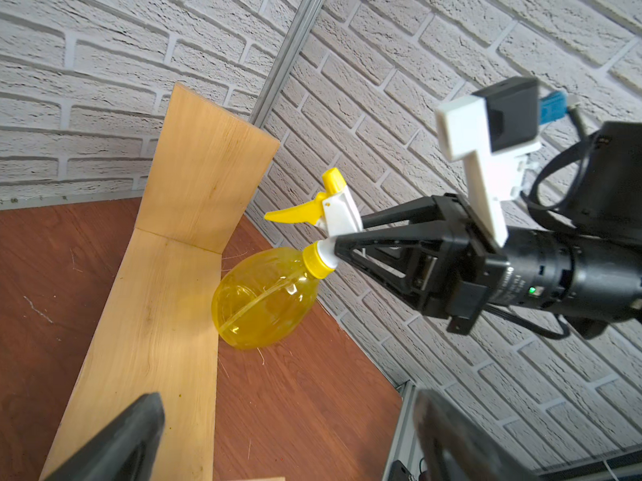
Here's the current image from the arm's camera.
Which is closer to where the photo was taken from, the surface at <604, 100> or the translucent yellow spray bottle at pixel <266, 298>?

translucent yellow spray bottle at pixel <266, 298>

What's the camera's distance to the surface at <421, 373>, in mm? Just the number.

675

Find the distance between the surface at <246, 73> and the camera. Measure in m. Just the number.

0.619

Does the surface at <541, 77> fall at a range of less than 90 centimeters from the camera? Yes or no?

yes

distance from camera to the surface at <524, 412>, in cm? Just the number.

59.3

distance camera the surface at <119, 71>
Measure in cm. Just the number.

41.4

